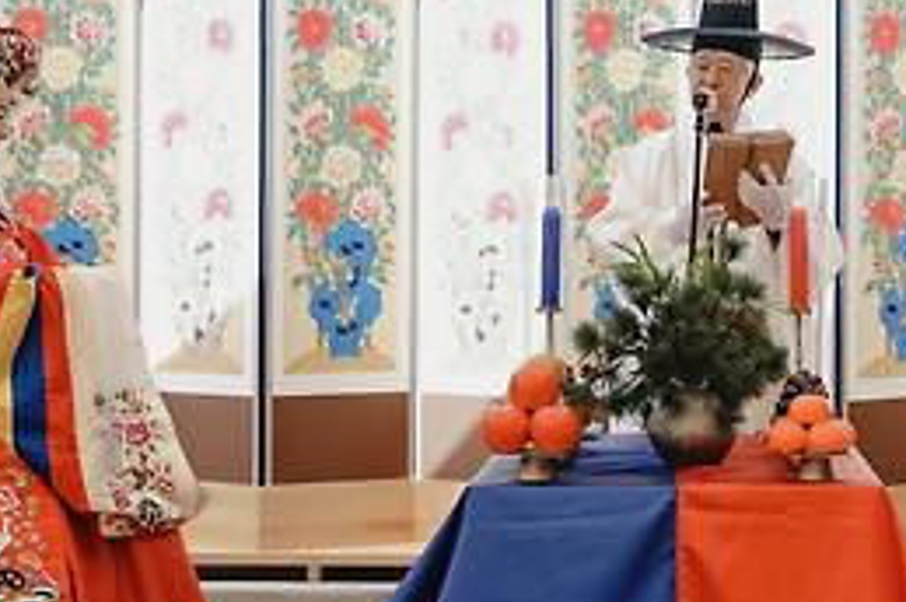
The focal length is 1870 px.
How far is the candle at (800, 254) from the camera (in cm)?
401.6
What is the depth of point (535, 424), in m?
3.682
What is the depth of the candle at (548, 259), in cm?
383.0
